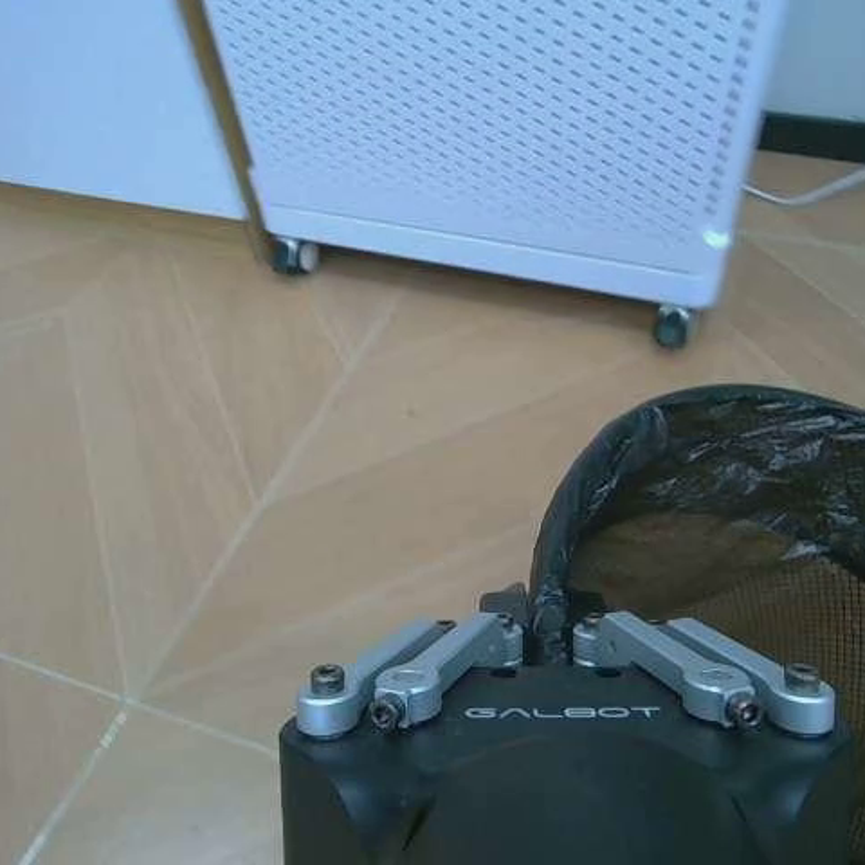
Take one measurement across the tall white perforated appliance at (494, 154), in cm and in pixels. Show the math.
Actual size ≈ 53.6 cm
Endpoints: (251, 154), (750, 154)
Size in the image = 750 - 251 = 499 px
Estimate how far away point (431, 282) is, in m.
0.901
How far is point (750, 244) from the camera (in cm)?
94.1
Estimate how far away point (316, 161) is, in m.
0.781
